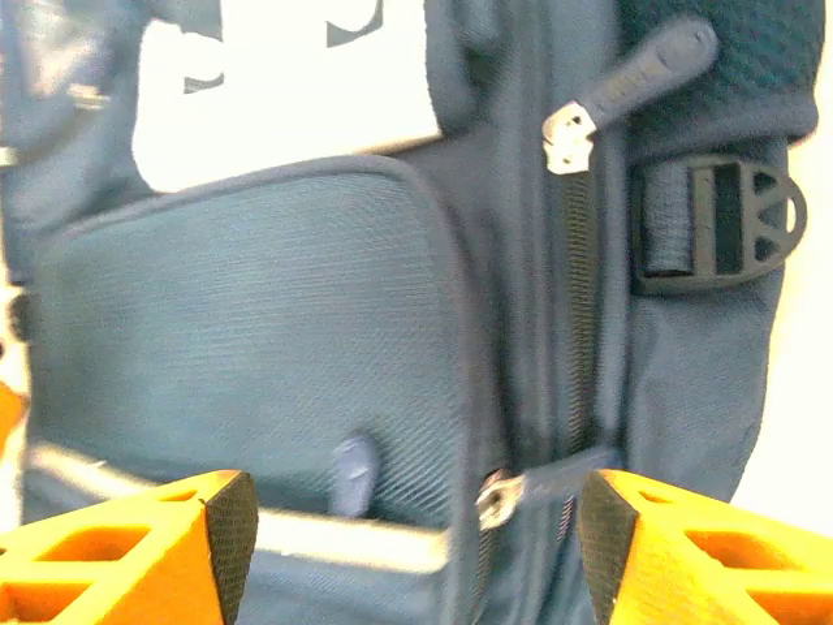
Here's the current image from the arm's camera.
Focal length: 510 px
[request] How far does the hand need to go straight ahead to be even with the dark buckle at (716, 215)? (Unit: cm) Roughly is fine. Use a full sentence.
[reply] Ignoring sideways offset, the dark buckle at (716, 215) is ahead of the fingertips along the approach axis by 4 centimeters.
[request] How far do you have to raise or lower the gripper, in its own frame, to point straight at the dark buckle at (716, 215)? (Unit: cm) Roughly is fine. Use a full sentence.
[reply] For the arm to point straight at the dark buckle at (716, 215), its up/down shift in the tool frame is 4 centimeters up.
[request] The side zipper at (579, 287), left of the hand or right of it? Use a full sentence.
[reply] In this image, the side zipper at (579, 287) sits on the gripper's right.
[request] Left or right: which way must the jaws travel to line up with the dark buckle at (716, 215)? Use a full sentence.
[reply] The dark buckle at (716, 215) is positioned to the gripper's right.
